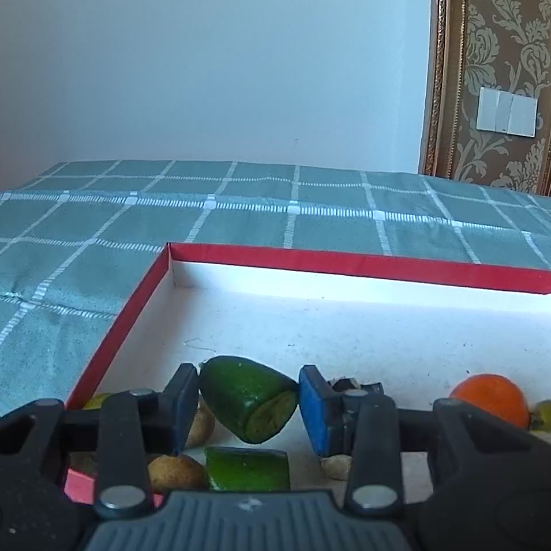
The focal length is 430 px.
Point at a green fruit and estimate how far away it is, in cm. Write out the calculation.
Location: (250, 397)
Edge pixels: (226, 427), (261, 364)
Apparent size = √((261 − 226)² + (427 − 364)²) = 72 px
Real size ≈ 2.6 cm
Distance from the camera = focal length × real size / apparent size = 430 × 2.6 / 72 = 15.5 cm
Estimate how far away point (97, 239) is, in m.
0.39
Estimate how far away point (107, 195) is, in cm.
48.0
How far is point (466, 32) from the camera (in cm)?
66.3
